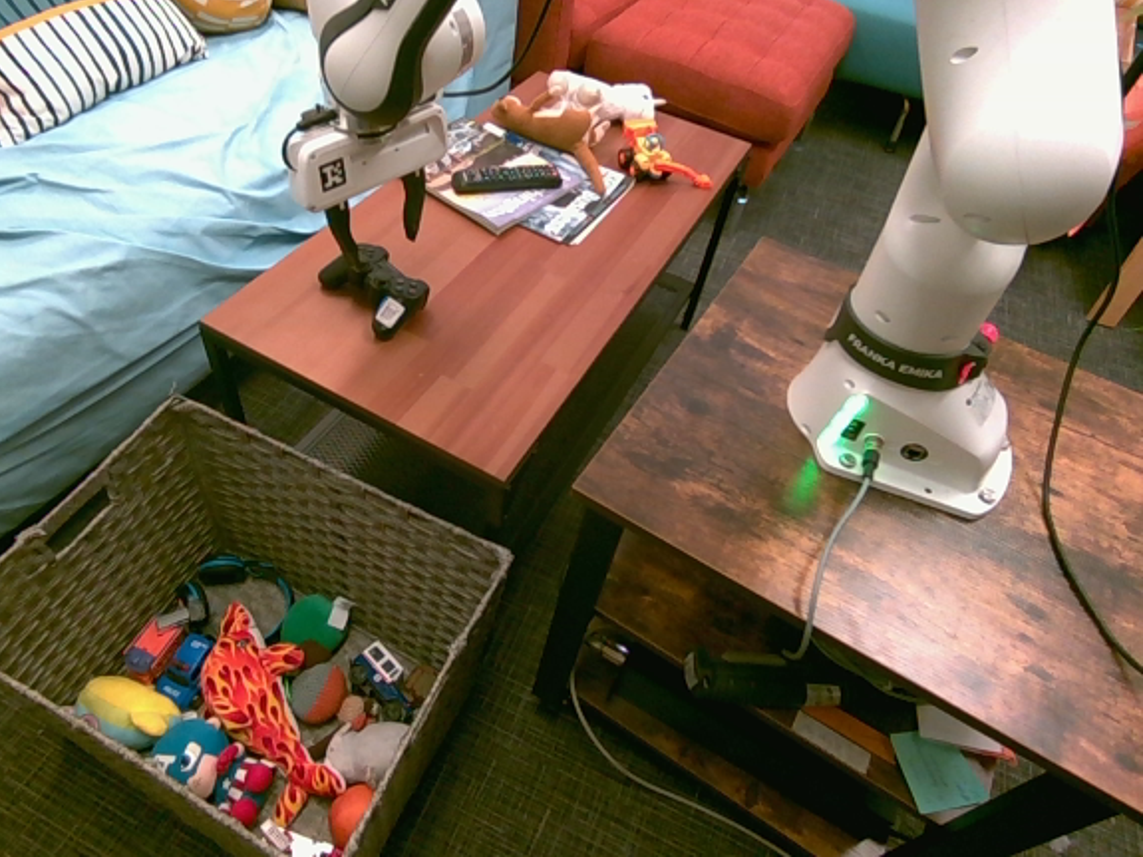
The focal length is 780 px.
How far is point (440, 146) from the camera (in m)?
0.92
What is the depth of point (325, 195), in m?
0.83
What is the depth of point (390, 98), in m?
0.67
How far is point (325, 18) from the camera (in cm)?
74.0
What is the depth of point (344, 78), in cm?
66.5
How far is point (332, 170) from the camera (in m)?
0.83
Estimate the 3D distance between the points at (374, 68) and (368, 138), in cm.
18.2
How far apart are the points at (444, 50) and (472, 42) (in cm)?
5.0
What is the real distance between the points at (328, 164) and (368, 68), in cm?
18.8
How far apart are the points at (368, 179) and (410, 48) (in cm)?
24.5
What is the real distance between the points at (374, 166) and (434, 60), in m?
0.20
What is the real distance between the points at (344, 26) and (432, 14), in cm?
8.1
